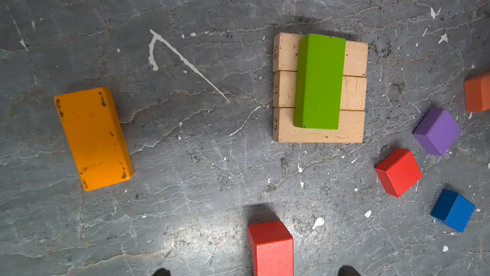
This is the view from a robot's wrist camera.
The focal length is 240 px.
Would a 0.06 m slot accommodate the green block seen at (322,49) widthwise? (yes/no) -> Yes.
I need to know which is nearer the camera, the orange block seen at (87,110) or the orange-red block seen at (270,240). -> The orange block.
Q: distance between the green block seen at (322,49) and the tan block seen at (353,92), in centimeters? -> About 4.7 cm.
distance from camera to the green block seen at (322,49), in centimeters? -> About 16.3 cm.
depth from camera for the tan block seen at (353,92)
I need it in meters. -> About 0.190 m.
